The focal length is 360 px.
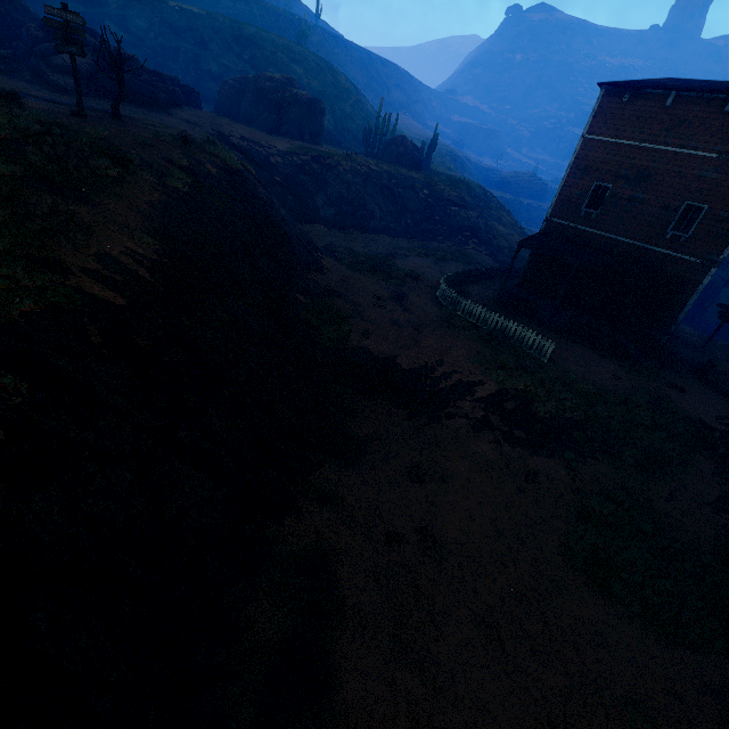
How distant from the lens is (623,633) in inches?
344

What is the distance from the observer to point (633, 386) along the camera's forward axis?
16.2 metres

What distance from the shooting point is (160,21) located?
160 ft

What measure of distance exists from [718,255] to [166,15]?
2681 inches

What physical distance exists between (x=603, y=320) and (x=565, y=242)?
473 cm

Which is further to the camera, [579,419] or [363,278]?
[363,278]

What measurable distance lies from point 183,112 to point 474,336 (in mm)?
26987

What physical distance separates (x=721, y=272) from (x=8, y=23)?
2599 inches

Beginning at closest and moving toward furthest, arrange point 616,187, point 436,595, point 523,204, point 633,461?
point 436,595 < point 633,461 < point 616,187 < point 523,204

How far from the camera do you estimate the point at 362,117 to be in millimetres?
60781

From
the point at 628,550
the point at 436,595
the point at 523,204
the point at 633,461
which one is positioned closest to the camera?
the point at 436,595

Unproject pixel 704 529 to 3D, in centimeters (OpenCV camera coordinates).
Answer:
(1135, 549, 1216)

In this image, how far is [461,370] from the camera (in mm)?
15039

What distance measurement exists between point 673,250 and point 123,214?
22.3 meters

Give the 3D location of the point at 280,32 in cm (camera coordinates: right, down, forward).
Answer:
(-1533, -6081, 6675)

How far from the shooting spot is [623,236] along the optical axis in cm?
1834

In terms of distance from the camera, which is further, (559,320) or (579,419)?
(559,320)

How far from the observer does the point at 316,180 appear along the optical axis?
31031 millimetres

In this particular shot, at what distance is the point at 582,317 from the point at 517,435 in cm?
974

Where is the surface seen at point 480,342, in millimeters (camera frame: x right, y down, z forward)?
(5402, -1038, 17031)

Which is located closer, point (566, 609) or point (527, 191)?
point (566, 609)

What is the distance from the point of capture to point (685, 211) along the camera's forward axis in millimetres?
16703

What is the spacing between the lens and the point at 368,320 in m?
16.6
